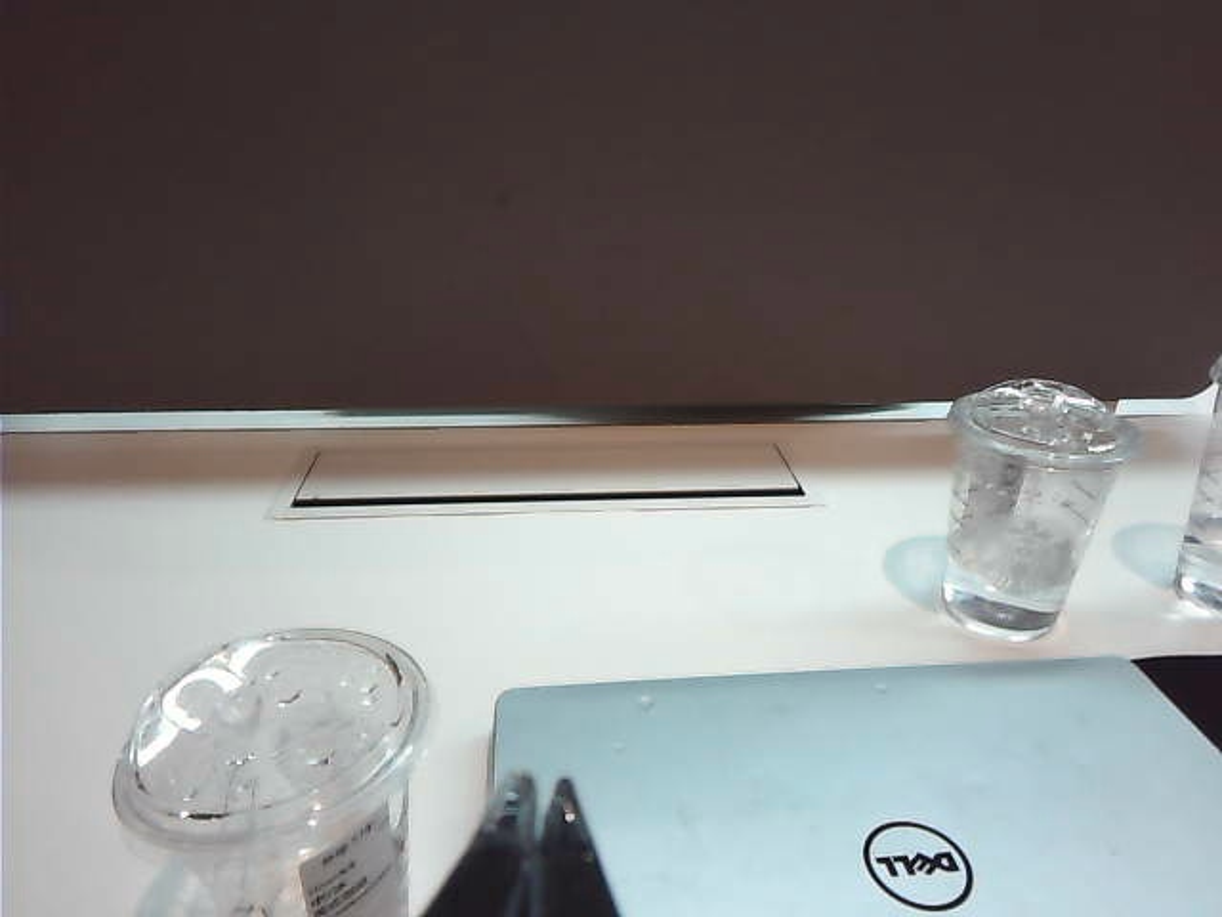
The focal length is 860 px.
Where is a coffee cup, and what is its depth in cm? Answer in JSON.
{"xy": [270, 767], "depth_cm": 25.4}
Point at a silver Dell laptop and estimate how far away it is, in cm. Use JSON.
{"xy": [860, 784], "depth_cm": 36.8}
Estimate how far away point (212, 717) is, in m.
0.267
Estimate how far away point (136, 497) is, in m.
0.619
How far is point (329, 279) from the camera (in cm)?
67.2
